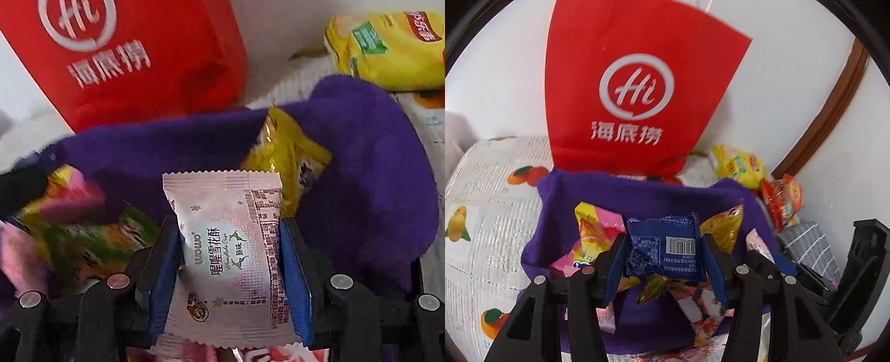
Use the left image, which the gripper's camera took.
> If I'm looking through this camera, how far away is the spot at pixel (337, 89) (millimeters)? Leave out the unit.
211
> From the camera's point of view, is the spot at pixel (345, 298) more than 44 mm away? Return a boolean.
True
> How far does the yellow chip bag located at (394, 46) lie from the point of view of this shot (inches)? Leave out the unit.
8.5
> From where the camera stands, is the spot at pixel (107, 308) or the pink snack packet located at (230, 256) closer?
spot at pixel (107, 308)
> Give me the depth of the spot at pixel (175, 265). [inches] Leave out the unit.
3.9
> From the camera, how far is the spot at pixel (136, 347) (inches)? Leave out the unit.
2.8
